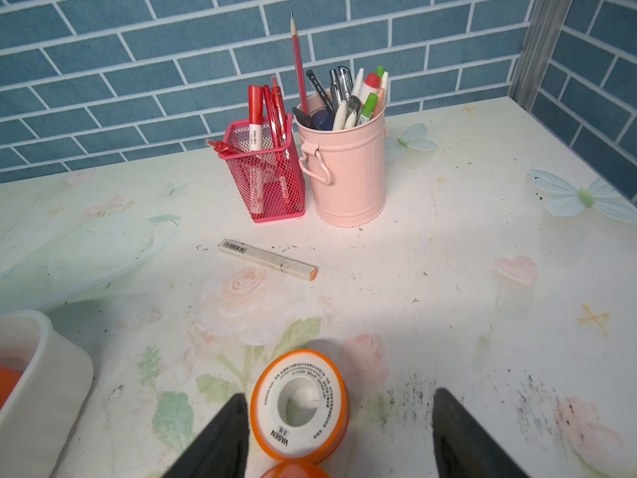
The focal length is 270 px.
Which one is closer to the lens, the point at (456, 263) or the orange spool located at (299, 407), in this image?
The closer one is the orange spool located at (299, 407).
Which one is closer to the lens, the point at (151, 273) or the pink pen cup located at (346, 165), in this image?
The closer one is the pink pen cup located at (346, 165).
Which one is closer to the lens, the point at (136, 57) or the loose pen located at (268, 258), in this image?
The closer one is the loose pen located at (268, 258).
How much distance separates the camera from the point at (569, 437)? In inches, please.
Estimated at 6.8in.
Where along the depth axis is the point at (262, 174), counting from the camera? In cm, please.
Roughly 31.9cm from the viewpoint.
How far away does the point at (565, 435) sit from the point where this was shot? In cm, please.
17.3cm.
